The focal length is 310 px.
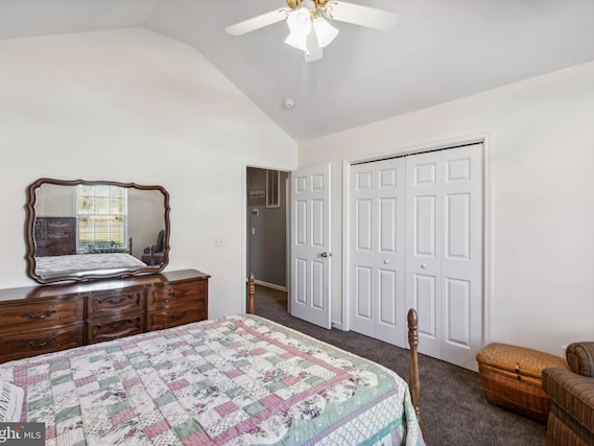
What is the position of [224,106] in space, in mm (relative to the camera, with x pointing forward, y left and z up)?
(3616, 840, 1370)

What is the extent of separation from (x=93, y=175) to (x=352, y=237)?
2701mm

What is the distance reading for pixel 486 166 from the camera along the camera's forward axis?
8.22 ft

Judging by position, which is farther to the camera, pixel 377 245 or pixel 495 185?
pixel 377 245

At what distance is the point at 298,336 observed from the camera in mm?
1831

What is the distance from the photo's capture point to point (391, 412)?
4.26 ft

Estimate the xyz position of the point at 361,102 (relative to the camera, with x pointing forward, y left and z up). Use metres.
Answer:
(3.16, -0.68, 1.25)

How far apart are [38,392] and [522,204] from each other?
310 centimetres

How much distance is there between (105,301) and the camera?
251 cm

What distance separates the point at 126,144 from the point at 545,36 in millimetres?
3489

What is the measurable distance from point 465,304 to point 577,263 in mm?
883

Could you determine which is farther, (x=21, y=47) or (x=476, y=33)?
(x=21, y=47)

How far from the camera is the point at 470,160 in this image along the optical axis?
265cm

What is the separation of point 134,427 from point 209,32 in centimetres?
324

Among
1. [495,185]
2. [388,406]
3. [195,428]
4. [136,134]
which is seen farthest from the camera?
[136,134]

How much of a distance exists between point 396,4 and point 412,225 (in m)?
1.86

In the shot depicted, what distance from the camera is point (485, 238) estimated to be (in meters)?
2.53

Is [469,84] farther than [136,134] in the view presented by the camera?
No

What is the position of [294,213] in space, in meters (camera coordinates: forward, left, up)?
(4.25, 0.02, 0.13)

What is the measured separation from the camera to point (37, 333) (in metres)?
2.24

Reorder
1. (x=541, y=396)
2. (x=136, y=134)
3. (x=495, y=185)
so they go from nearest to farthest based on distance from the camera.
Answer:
(x=541, y=396) → (x=495, y=185) → (x=136, y=134)

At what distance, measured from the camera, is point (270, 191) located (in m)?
5.96

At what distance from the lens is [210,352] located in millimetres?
1624
